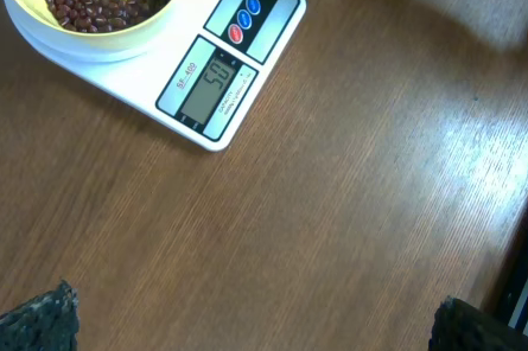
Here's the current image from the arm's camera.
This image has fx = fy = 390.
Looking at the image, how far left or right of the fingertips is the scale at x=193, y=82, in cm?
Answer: 5.2 centimetres left
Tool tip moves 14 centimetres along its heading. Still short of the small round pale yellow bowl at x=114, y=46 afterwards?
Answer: yes
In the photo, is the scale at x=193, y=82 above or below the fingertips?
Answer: above
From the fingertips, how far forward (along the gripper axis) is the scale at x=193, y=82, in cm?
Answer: 22.9 centimetres
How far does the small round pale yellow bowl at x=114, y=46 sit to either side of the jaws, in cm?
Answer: 10.2 centimetres left
